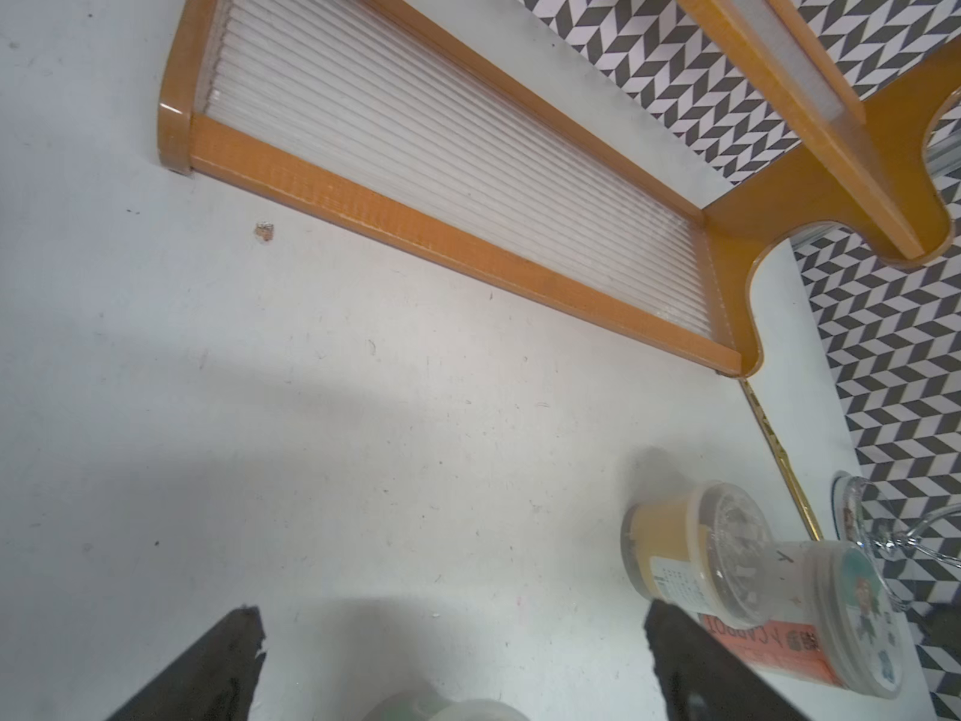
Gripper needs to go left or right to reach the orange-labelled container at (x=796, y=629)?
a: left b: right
b
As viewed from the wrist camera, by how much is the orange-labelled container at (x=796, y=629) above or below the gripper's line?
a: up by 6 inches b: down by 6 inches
b
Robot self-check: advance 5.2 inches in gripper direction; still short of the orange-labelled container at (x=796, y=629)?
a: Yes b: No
b
